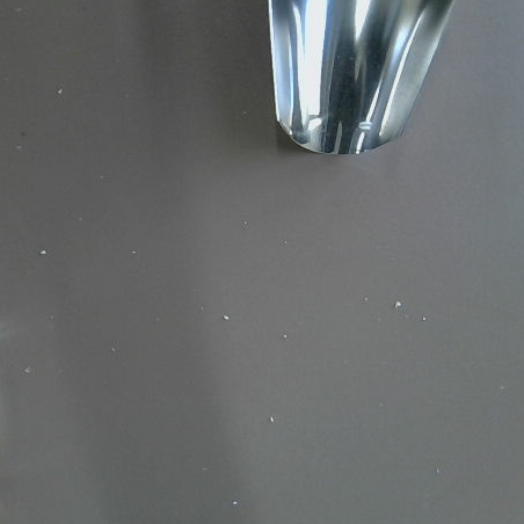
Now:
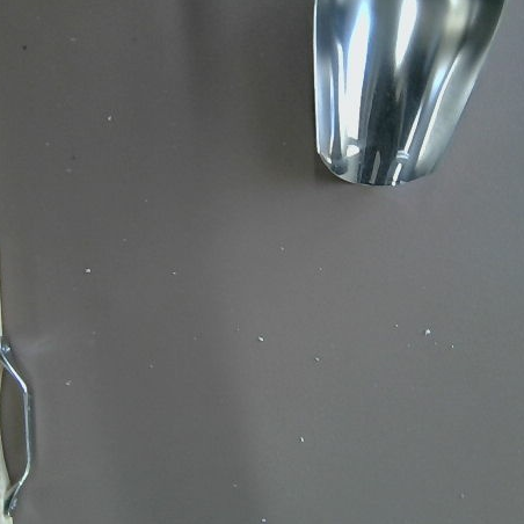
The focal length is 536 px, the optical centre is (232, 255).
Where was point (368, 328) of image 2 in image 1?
[335, 303]
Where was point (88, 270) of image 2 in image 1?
[43, 252]
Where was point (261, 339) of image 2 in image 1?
[226, 317]
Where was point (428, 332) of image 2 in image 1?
[398, 304]
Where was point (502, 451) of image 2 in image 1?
[475, 424]
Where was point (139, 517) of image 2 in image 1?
[107, 505]
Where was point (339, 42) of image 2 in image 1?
[295, 5]
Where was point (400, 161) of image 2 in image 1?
[363, 131]
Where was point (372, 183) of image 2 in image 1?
[336, 153]
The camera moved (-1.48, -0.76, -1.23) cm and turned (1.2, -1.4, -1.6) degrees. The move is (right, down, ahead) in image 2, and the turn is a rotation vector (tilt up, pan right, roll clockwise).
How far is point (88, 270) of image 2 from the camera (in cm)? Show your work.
Match in image 1: (43, 252)
Lens distortion: small
Corrected for the turn = (43, 252) rotated by (-1.2, 1.4, 1.6) degrees = (58, 258)
Parallax in x = 58 - 88 = -30 px
Pixels from centre = 58 - 232 = -174 px
Depth = (focal length * move right - pixels from centre * move ahead) / parallax = (536 * (-1.48) - (-174) * (-1.23)) / (-30) = (-793.28 - 214.02) / (-30) = -1007.3 / (-30) = 33.6 cm
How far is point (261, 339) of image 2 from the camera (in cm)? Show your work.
Match in image 1: (226, 317)
Lens distortion: small
Corrected for the turn = (226, 317) rotated by (-1.2, 1.4, 1.6) degrees = (237, 328)
Parallax in x = 237 - 261 = -24 px
Pixels from centre = 237 - 232 = 5 px
Depth = (focal length * move right - pixels from centre * move ahead) / parallax = (536 * (-1.48) - 5 * (-1.23)) / (-24) = (-793.28 - (-6.15)) / (-24) = -787.13 / (-24) = 32.8 cm
